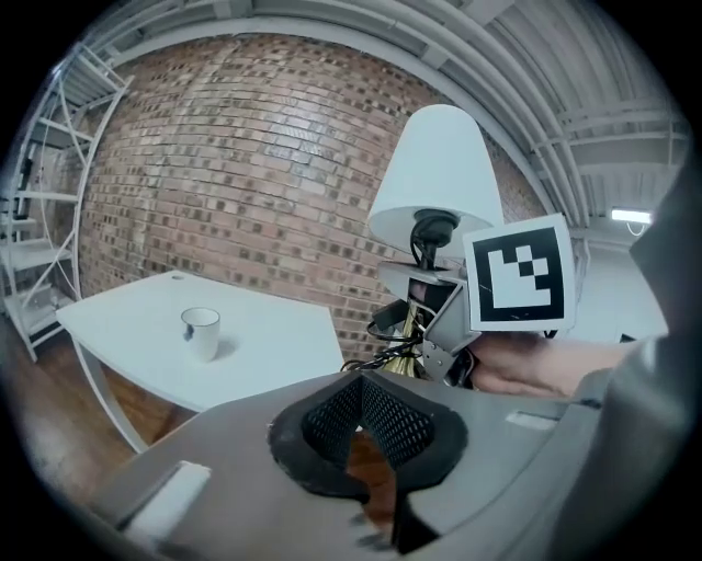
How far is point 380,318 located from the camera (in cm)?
22.5

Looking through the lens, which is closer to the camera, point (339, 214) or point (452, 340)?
point (452, 340)

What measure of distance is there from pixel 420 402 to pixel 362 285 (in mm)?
777

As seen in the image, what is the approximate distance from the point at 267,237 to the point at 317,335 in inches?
19.35

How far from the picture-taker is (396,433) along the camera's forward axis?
2.60 inches

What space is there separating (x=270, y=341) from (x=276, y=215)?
1.774 ft

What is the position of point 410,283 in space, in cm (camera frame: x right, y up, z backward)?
(5.2, -0.1, -14.9)

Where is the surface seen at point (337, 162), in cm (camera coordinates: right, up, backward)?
(-8.4, 56.5, -67.5)

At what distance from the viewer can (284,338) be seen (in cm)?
45.1

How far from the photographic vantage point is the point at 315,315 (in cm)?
68.8

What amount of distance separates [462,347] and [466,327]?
0.020m

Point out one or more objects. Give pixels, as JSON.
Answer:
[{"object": "cup", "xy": [202, 330]}, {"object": "lamp", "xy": [433, 176]}]

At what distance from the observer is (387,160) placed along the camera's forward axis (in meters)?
0.727

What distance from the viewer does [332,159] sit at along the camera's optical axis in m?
0.666

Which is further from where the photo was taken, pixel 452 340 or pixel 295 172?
pixel 295 172

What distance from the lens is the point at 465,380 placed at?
127 mm

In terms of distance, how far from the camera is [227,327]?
393mm

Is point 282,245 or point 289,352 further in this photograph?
point 282,245
